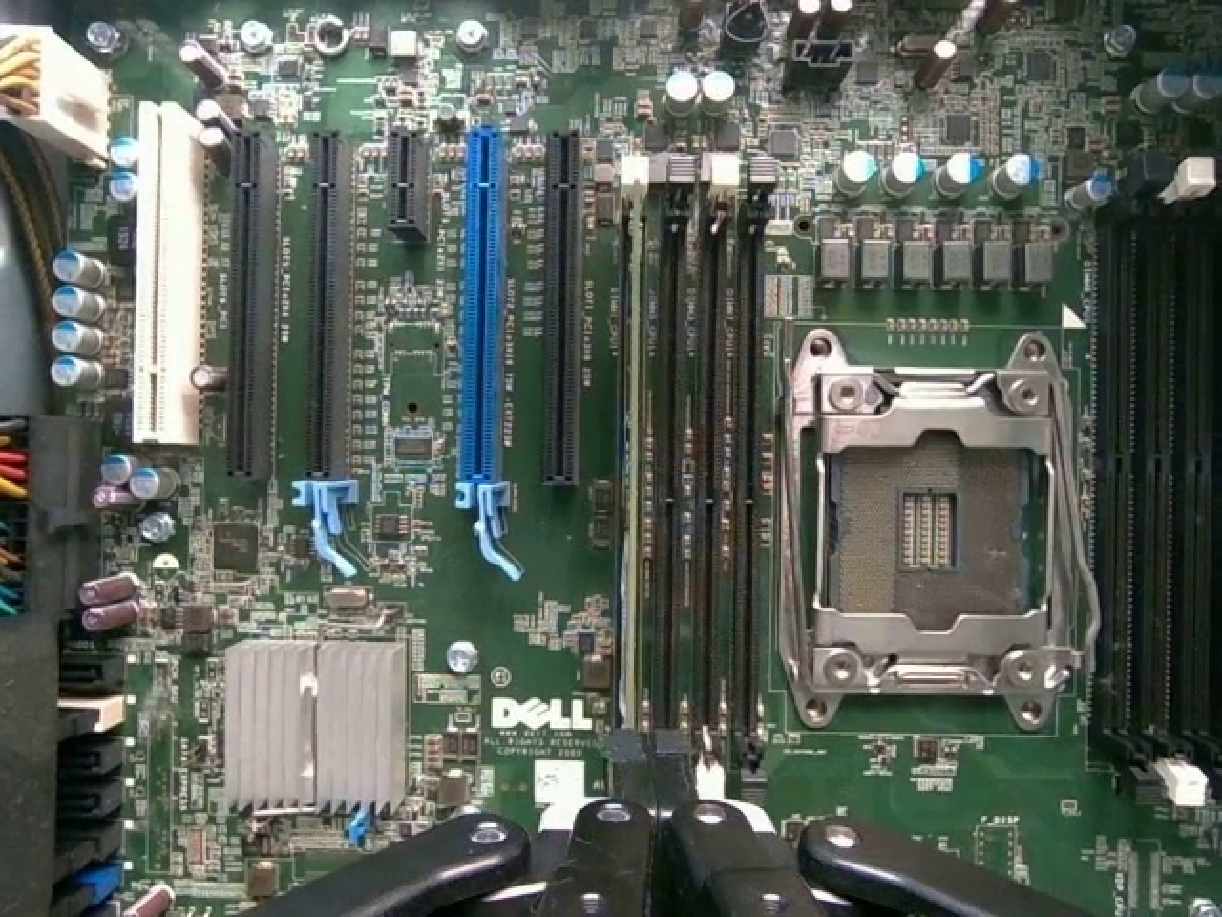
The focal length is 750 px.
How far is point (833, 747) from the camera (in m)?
0.197
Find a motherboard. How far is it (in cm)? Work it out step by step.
Pixel: (718, 373)
Edges: (104, 458), (1209, 458)
Apparent size = 1209 - 104 = 1105 px
True size: about 28.8 cm
Depth = focal length * true size / apparent size = 750 * 28.8 / 1105 = 19.5 cm
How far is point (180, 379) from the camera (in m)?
0.192
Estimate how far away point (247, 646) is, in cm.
19.2
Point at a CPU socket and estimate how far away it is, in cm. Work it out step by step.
Pixel: (930, 526)
Edges: (932, 693), (935, 368)
Apparent size = sqrt((935 - 932)^2 + (693 - 368)^2) = 325 px
True size: about 8.3 cm
Depth = focal length * true size / apparent size = 750 * 8.3 / 325 = 19.2 cm
